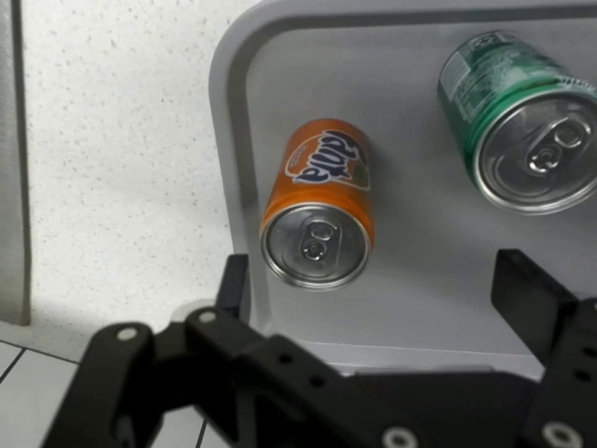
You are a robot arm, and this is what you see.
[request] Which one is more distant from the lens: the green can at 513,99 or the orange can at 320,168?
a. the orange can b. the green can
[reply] a.
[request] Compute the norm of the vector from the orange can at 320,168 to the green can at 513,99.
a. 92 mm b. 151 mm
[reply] a.
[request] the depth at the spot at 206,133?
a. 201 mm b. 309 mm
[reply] b.
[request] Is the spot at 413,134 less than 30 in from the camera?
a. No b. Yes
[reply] b.
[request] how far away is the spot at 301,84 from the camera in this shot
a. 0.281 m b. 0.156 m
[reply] a.
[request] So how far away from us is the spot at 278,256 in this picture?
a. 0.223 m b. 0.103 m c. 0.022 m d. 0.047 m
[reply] a.
